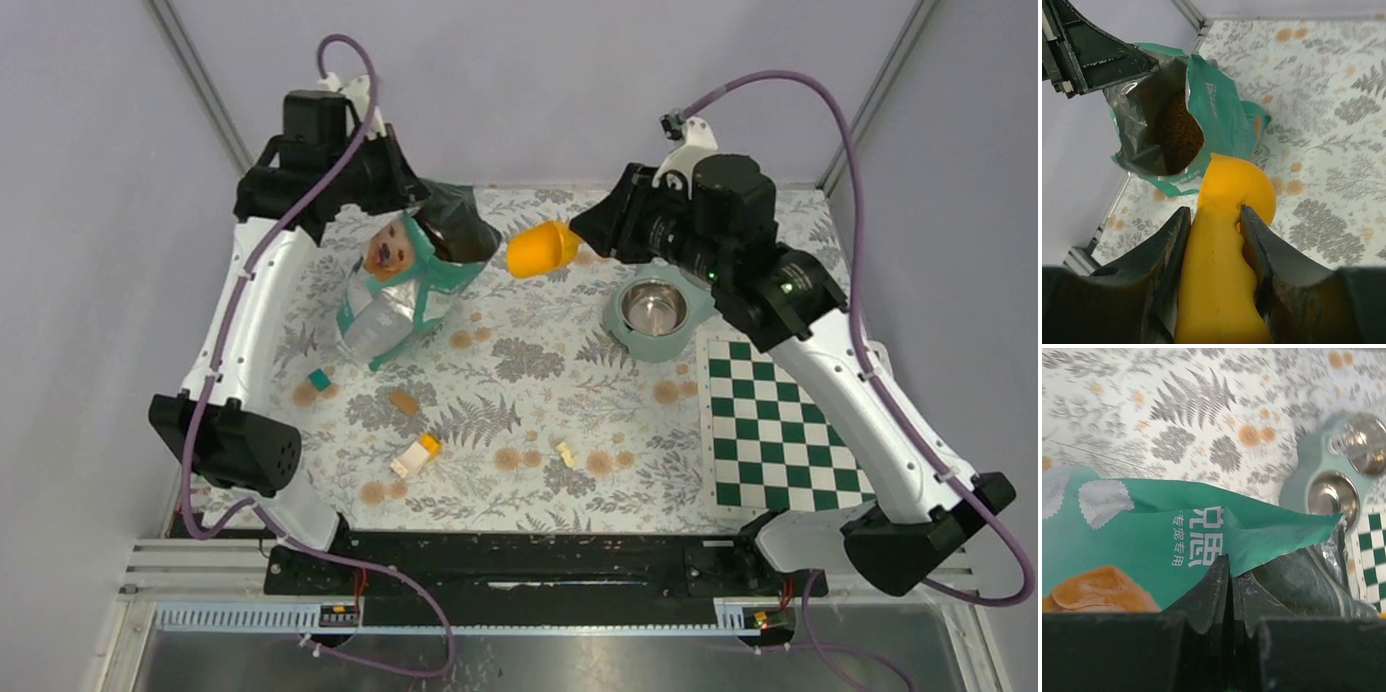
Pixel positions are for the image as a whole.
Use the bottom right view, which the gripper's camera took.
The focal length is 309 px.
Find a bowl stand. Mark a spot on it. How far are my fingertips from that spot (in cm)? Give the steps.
Where the fingertips would meet: pixel (1230, 562), depth ≈ 14.9 cm
Bowl stand: pixel (1302, 484), depth ≈ 53.8 cm
Forward = object depth - fingertip depth = 53.8 - 14.9 = 38.9 cm
Right of the fingertips ≈ 12.0 cm
Down from the fingertips ≈ -8.6 cm
Distance = √(forward² + right² + down²) = √(38.9² + 12.0² + (-8.6)²) = 41.6 cm
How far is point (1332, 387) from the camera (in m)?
0.645
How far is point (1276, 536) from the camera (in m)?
0.152
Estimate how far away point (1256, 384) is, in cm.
56.1
